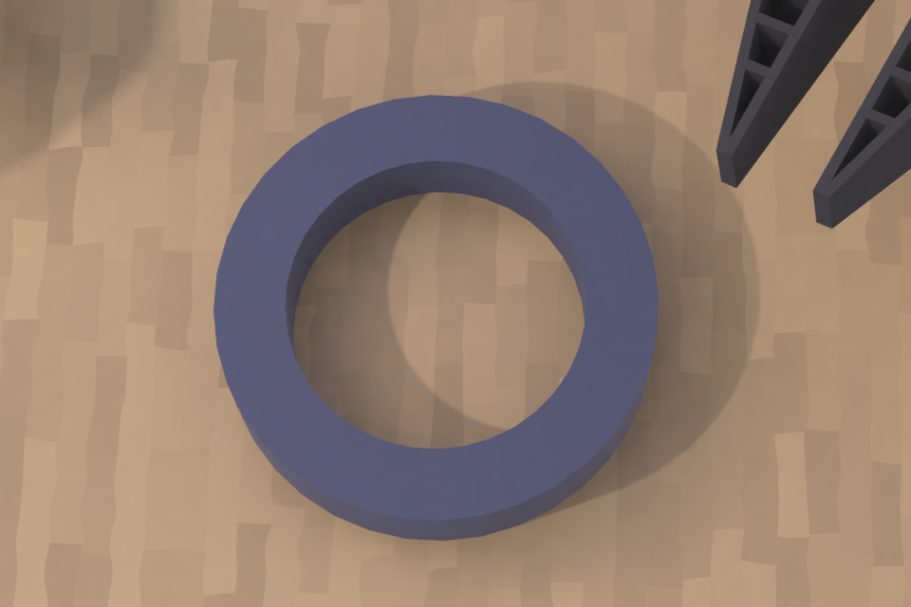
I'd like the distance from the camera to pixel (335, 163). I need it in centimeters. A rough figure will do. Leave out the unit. 68
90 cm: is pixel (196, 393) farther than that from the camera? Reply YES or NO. NO
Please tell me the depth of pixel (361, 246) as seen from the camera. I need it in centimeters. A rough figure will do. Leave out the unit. 70
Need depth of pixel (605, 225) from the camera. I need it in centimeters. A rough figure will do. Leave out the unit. 67
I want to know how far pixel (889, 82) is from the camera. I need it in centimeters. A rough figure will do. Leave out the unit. 57
